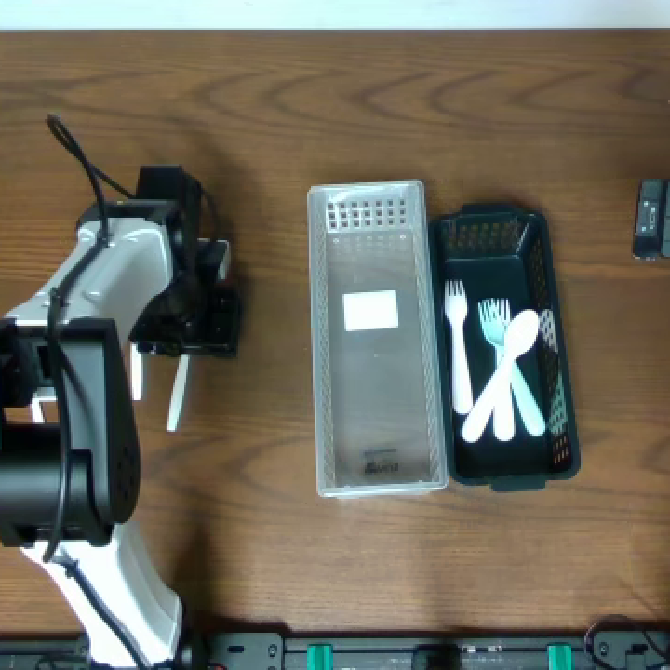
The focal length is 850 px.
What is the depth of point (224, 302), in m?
0.86
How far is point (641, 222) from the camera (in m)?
0.72
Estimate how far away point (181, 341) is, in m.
0.84
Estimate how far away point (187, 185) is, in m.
0.80
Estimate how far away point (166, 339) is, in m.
0.84
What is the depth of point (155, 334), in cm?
84.6
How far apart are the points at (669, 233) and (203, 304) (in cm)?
42.9
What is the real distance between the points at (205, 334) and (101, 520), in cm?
35.9
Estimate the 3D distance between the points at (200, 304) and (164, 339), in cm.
6.5
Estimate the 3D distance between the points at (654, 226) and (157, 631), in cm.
52.2
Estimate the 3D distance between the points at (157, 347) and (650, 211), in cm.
49.7
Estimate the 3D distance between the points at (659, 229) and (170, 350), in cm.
48.2
